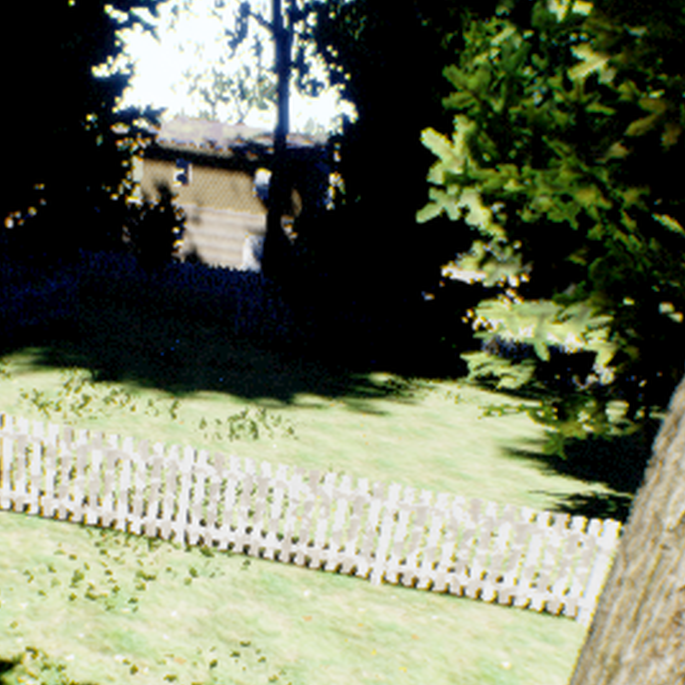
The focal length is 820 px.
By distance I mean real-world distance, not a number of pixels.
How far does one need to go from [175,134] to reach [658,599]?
5350 centimetres

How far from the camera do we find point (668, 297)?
34.3 ft

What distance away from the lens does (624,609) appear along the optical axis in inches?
207

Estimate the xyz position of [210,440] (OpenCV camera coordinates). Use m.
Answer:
(-2.45, 1.85, 14.81)

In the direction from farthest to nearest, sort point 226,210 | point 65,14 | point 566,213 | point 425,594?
point 226,210 > point 65,14 > point 566,213 > point 425,594

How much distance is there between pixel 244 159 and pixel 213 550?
45.1m

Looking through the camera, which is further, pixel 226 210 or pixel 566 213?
pixel 226 210

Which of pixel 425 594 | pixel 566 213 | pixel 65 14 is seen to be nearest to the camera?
pixel 425 594

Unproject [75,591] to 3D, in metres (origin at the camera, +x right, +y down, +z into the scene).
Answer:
(-2.89, 2.69, 8.25)

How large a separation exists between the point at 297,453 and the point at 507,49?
7347mm

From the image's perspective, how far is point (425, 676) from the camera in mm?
7896

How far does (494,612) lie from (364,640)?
6.71ft

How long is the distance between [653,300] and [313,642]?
574 cm

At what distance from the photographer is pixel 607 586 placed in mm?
5490

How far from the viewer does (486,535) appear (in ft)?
31.8

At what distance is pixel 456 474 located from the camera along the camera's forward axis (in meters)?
15.4

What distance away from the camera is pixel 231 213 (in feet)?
174

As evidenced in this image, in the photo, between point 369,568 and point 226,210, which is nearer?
point 369,568

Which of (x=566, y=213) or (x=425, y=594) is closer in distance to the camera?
(x=425, y=594)

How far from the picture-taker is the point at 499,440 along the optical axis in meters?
18.6

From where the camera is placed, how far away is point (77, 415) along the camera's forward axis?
15.0m

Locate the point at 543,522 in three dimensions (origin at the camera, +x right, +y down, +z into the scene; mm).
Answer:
(2303, 2147, 9641)

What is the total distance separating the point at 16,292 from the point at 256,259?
32.2 metres
